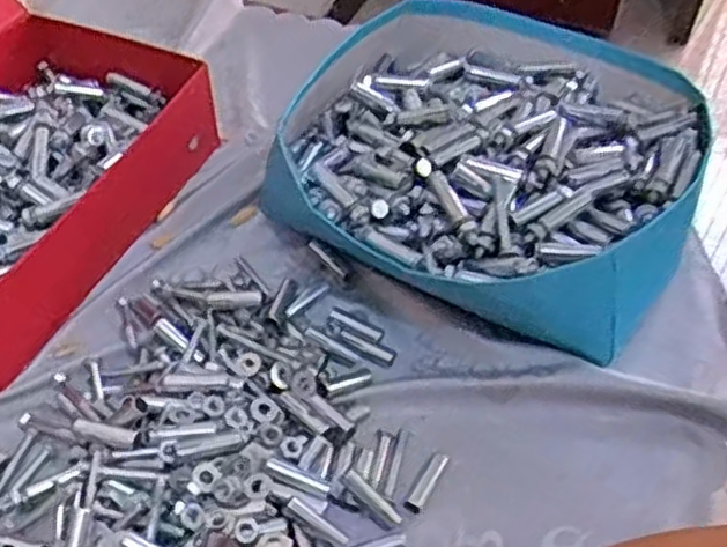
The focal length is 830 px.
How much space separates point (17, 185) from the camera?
0.56 meters

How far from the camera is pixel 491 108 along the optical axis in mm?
628

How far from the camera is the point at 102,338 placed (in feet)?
1.85

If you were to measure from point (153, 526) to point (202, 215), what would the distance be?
27.4 centimetres

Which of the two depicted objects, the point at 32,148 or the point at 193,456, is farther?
the point at 32,148

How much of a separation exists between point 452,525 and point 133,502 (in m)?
0.18

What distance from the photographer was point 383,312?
580mm

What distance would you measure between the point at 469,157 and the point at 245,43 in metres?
0.33

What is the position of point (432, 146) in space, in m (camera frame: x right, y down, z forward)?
(0.046, -0.085, 0.575)

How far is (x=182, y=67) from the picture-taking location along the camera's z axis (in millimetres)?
658

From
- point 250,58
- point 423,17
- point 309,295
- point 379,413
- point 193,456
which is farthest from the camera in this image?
point 250,58

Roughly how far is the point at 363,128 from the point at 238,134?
0.15 meters

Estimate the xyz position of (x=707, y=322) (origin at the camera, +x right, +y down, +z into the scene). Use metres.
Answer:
(0.235, 0.034, 0.589)

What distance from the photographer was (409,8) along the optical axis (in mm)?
686

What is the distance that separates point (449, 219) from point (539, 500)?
18.0cm

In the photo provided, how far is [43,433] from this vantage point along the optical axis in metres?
0.49

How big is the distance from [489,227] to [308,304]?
13.7 centimetres

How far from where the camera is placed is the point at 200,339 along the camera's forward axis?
0.55 metres

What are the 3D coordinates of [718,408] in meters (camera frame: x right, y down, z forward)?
(0.218, 0.084, 0.527)

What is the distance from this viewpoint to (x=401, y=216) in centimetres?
53.8

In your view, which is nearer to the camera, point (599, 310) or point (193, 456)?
point (193, 456)

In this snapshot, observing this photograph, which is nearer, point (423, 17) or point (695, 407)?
point (695, 407)

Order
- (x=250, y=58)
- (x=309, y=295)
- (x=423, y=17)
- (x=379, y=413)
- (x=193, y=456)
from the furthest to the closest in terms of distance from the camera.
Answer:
(x=250, y=58) → (x=423, y=17) → (x=309, y=295) → (x=379, y=413) → (x=193, y=456)
